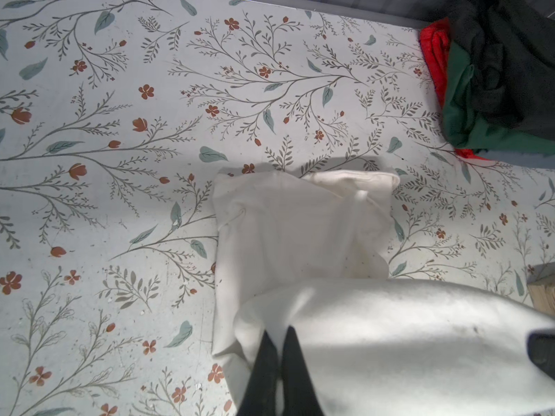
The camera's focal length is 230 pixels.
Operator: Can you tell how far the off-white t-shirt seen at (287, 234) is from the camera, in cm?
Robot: 25.1cm
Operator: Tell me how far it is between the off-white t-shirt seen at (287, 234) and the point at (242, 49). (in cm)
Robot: 23.8cm
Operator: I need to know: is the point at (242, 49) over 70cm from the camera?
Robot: No
